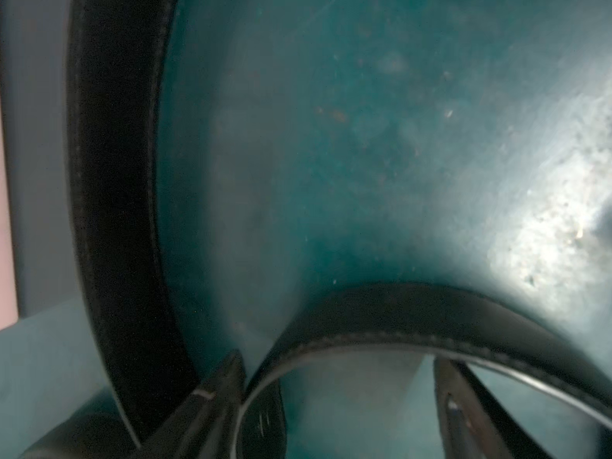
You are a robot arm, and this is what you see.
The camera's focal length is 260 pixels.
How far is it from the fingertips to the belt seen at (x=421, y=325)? It measures 1.6 inches.
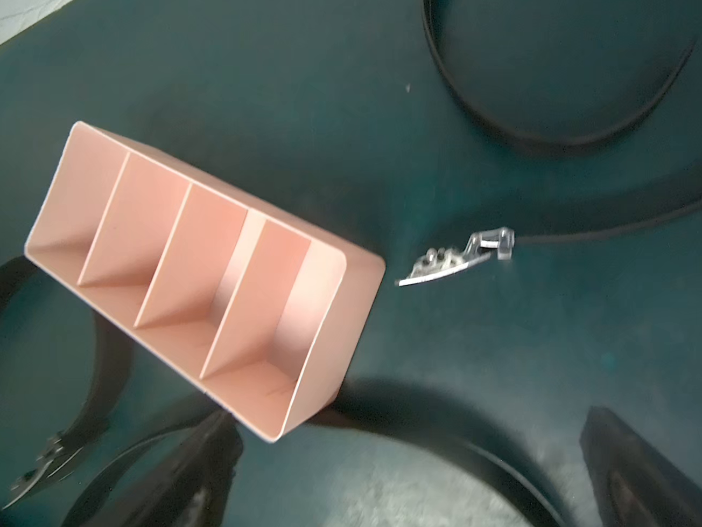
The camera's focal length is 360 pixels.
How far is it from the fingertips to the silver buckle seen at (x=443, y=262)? It measures 5.9 inches.
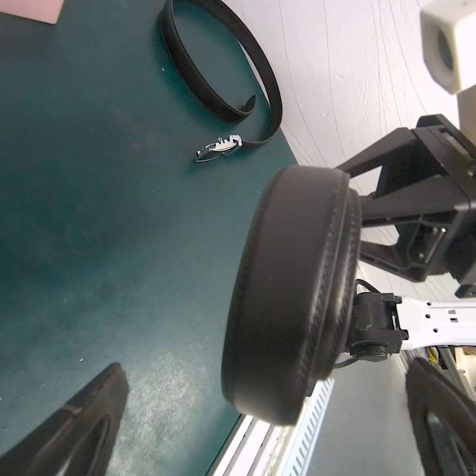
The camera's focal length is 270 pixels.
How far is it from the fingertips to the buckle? It measures 14.0 inches.
